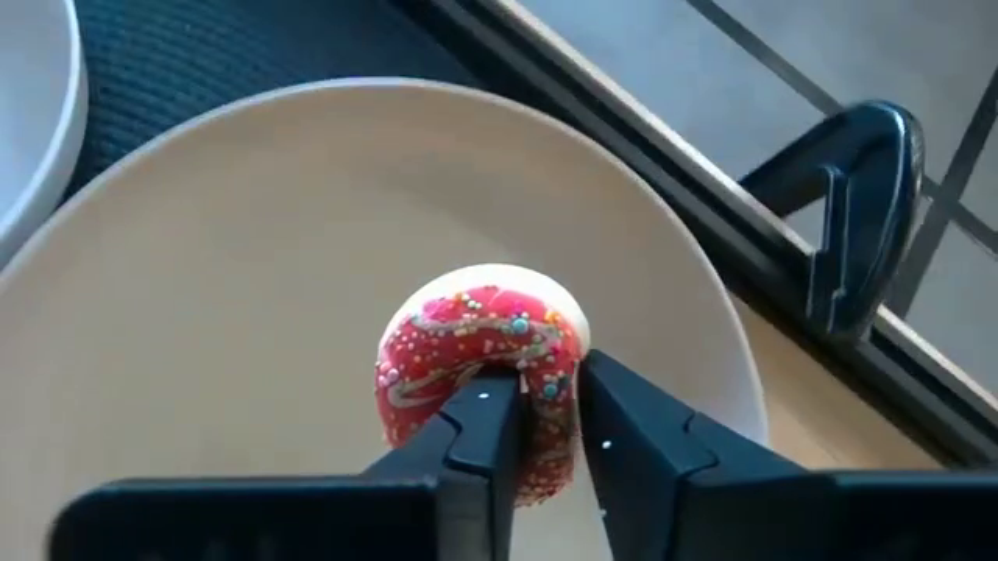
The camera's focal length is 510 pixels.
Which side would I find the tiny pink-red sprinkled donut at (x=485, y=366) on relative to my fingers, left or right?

Should be left.

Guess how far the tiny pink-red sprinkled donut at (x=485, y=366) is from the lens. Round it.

Looks like 9 cm.

